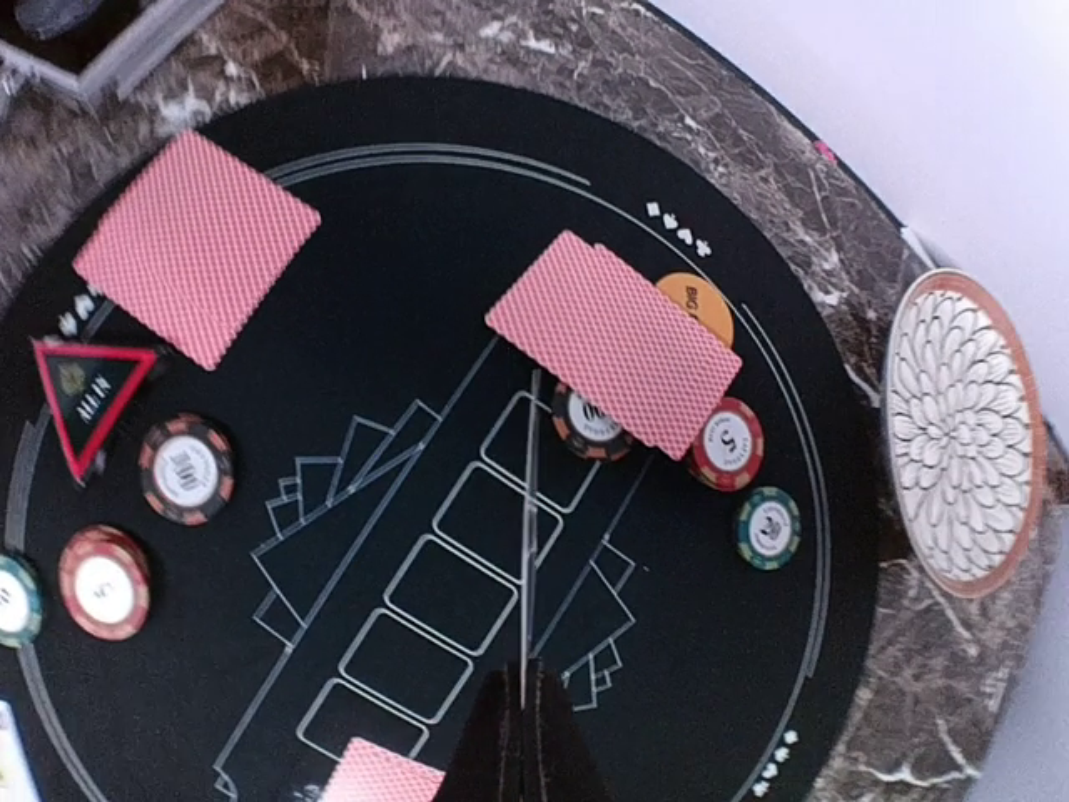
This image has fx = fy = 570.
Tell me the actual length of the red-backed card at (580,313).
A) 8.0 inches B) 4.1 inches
B
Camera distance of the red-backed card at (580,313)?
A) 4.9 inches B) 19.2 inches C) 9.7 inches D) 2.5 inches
C
